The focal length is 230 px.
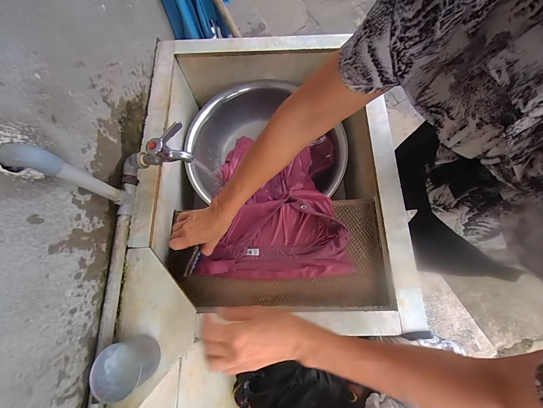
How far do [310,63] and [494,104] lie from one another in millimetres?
484

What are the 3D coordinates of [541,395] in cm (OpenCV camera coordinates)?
(22.8, 16.2, 19.8)

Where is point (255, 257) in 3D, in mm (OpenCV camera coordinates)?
(-34, 111, 484)

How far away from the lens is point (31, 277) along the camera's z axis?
0.269m

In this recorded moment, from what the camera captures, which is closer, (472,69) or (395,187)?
(472,69)

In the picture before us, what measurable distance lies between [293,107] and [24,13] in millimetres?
322

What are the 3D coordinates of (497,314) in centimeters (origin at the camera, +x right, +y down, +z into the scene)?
(100.2, 49.1, 103.7)

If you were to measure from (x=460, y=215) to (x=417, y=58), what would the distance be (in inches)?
9.98

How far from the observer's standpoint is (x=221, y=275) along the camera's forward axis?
0.477m

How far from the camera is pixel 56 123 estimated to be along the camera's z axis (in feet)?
0.994

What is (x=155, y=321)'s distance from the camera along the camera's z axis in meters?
0.403

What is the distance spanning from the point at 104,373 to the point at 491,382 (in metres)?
0.484

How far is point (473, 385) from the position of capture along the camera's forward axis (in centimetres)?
23.5

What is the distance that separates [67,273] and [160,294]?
141mm

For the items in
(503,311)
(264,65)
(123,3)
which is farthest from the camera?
(503,311)

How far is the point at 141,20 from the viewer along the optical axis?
0.492m

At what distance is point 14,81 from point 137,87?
25.3 cm

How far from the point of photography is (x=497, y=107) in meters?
0.198

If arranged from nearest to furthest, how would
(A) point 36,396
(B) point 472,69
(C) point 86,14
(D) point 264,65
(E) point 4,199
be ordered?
1. (B) point 472,69
2. (E) point 4,199
3. (A) point 36,396
4. (C) point 86,14
5. (D) point 264,65

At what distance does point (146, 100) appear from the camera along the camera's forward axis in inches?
20.28

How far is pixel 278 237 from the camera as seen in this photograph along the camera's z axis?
0.493m

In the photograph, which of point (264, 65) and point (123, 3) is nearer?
point (123, 3)

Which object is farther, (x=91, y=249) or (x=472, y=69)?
(x=91, y=249)
